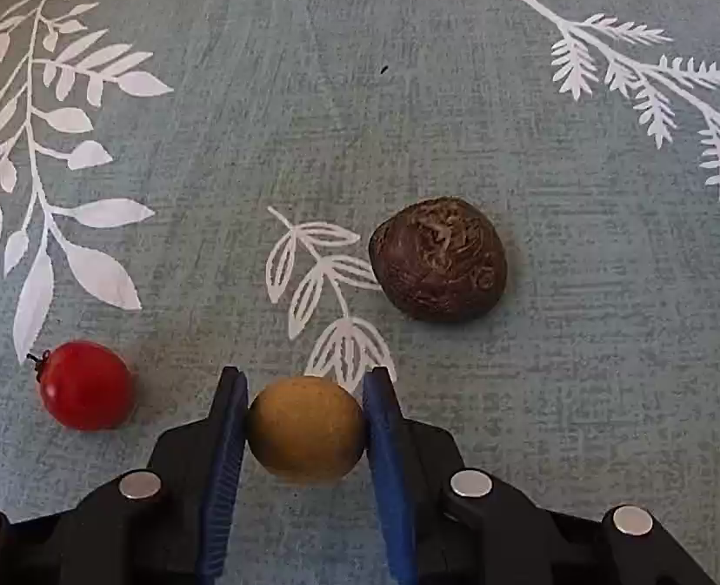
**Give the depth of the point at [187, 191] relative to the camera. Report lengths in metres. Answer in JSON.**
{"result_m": 0.200}

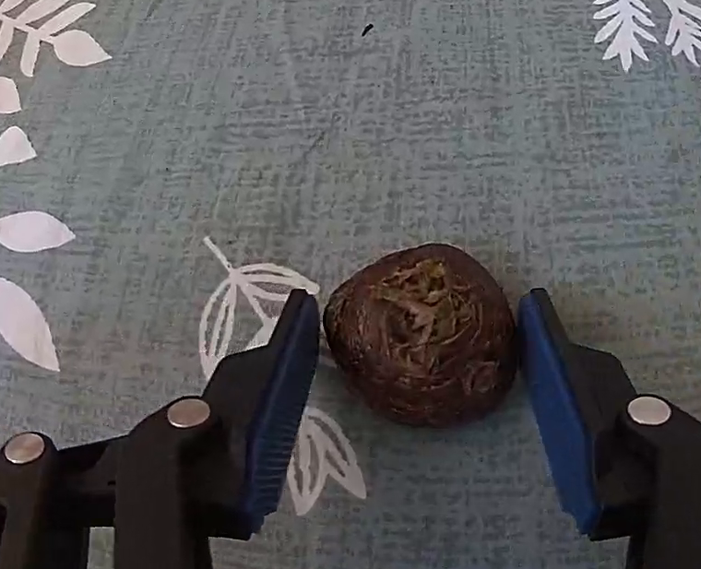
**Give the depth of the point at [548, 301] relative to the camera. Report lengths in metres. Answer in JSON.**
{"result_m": 0.113}

